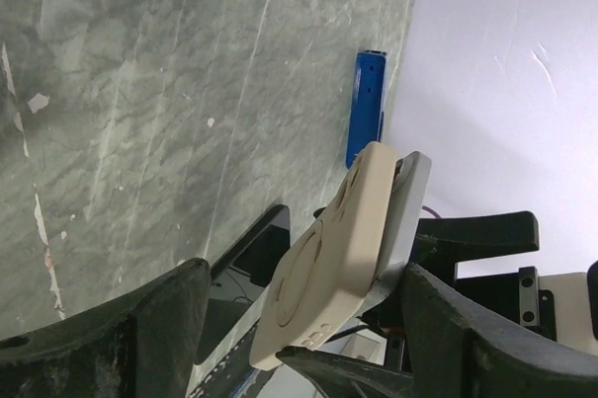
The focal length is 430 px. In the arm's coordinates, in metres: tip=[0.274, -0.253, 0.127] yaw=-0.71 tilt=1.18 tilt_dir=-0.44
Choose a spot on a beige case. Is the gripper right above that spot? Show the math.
Beige case: at (323, 277)
Spot straight below the gripper: (303, 267)
Error right in the image ≈ 0.011 m
Error up in the image ≈ -0.013 m
Image right, in the arm's axes = (cos(yaw), sin(yaw)) = (cos(-0.71), sin(-0.71)) = (0.758, -0.652)
Image up, in the arm's axes = (-sin(yaw), cos(yaw)) = (0.652, 0.758)
Move = error right × image right + error up × image up = 0.011 × (0.758, -0.652) + (-0.013) × (0.652, 0.758) = (0.000, -0.017) m
New position = tip + move = (0.274, -0.253) + (0.000, -0.017) = (0.274, -0.270) m
Length of the move = √(0.000² + (-0.017)²) = 0.017 m
Lined up (within 0.02 m)? 0.017 < 0.02, so yes
